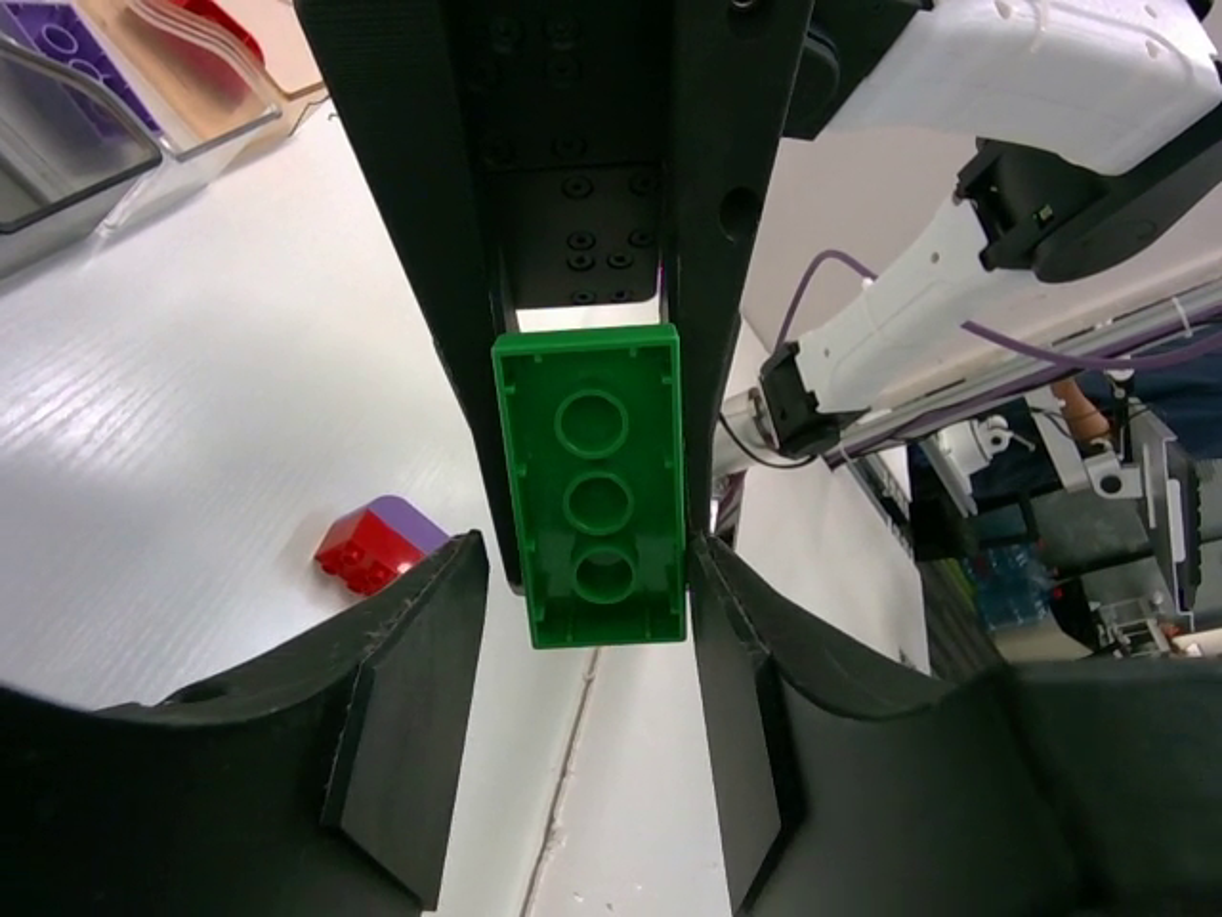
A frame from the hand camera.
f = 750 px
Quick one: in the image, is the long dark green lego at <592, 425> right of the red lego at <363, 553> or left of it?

Right.

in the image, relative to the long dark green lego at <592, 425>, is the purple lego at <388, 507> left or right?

Left.

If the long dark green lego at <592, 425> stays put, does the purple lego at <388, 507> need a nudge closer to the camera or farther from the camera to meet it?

Closer.

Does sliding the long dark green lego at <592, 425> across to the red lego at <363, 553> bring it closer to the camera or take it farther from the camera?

Farther.

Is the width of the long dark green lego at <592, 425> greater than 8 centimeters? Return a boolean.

False

